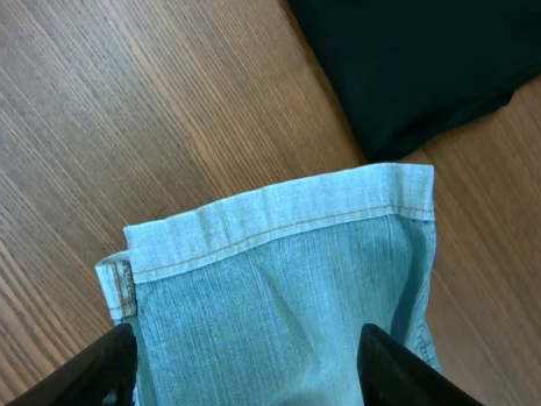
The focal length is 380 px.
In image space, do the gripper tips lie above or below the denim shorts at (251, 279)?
Below

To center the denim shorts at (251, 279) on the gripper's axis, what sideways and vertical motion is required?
1 mm right; 69 mm down

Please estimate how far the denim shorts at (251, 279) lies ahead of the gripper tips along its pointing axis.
Around 120 mm

